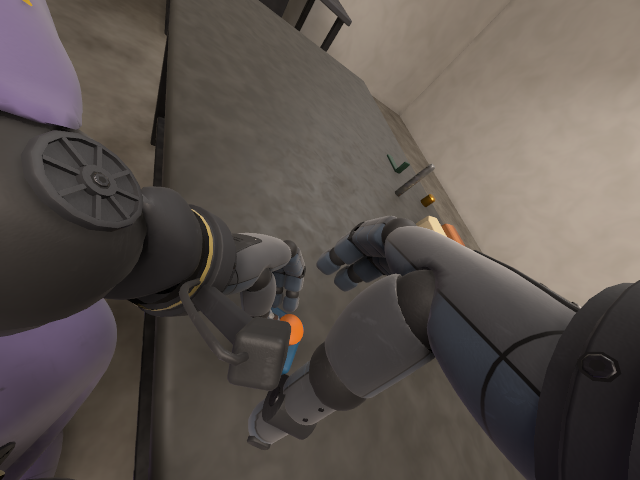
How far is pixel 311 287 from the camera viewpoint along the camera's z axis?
1.212 feet

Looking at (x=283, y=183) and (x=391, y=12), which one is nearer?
(x=283, y=183)

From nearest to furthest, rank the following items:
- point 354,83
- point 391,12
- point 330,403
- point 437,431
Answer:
point 330,403, point 437,431, point 354,83, point 391,12

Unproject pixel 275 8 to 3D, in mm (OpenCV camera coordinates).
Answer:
(-334, -1735, 1789)

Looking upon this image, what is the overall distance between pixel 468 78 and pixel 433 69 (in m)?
0.683

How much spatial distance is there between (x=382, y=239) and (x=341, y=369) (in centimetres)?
6.5

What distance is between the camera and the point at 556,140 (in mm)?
3302

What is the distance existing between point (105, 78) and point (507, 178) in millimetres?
4720

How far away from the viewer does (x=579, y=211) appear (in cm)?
307.4

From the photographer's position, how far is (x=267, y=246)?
19.2cm

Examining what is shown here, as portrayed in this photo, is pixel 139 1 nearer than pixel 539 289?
No

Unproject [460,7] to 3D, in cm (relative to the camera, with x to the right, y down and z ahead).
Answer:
(222.0, -367.4, 377.2)

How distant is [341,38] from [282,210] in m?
4.562

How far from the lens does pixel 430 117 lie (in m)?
4.766

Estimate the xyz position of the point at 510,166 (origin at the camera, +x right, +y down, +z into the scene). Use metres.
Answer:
(2.937, -1.133, 3.680)

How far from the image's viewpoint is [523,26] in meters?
3.709

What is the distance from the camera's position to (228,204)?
0.354m

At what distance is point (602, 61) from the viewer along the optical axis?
3033mm

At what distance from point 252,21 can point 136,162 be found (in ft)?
2.751

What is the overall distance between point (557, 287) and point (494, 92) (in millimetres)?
3169

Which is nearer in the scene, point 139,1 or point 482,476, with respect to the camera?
point 482,476

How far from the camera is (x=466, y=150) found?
4.191 metres

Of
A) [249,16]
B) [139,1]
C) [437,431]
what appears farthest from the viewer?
[139,1]
